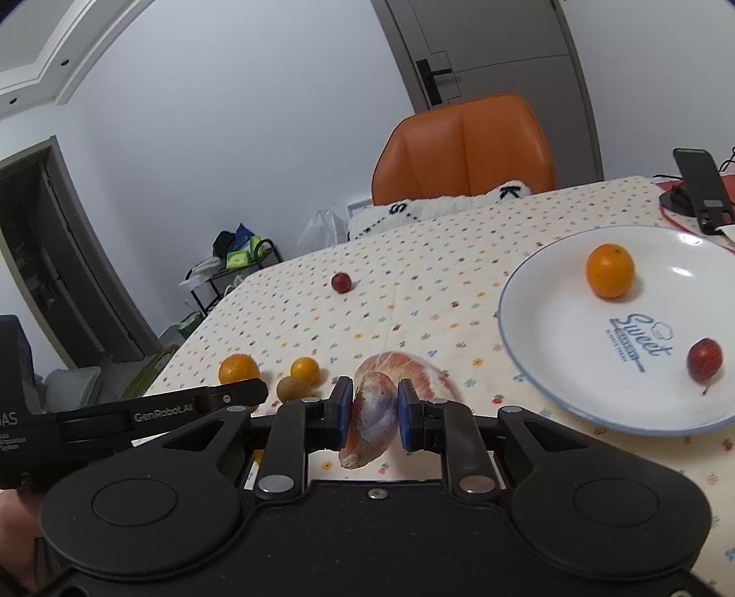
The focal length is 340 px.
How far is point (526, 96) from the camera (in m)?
1.287
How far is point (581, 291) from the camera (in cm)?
23.3
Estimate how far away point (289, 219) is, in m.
1.845
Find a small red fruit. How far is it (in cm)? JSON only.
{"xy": [340, 280], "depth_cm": 39.4}
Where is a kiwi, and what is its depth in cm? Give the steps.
Position in the image: (292, 388)
Endpoints: (276, 392), (308, 383)
Span in the image = sqrt((308 - 276)^2 + (392 - 383)^2) = 33 px
Physical span: about 2.5 cm
Depth = focal length * physical span / span in the image = 340 * 2.5 / 33 = 25.8 cm
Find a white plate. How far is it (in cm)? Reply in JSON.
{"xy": [573, 343], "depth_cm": 20.2}
